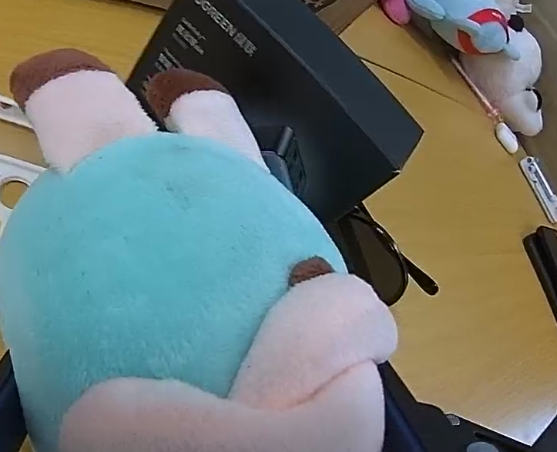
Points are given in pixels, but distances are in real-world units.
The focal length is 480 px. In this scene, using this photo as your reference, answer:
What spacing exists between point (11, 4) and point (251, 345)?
0.243m

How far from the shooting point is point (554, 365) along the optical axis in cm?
42.3

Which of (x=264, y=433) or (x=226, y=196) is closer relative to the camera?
(x=264, y=433)

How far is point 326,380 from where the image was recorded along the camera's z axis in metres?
0.084

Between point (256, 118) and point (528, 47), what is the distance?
666mm

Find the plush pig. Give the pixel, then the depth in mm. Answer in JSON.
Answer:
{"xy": [145, 276], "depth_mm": 83}

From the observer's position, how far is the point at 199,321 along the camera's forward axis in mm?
84

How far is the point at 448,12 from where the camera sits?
591mm

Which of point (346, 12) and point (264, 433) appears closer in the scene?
point (264, 433)

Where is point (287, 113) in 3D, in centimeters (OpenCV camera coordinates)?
(0.4, -3.9, 16.3)

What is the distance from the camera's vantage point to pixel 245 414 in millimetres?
75

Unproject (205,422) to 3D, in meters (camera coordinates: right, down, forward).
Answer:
(-0.011, 0.032, 0.072)

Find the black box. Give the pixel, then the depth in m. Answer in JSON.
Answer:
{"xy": [292, 92], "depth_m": 0.158}

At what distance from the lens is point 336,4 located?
34.1 centimetres

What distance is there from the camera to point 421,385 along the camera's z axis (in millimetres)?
269

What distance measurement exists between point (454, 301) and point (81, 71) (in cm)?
31.1

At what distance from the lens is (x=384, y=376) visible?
101 millimetres

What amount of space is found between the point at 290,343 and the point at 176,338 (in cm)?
2.1

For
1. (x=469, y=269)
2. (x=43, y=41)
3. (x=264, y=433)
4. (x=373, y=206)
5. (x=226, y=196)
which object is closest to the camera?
(x=264, y=433)
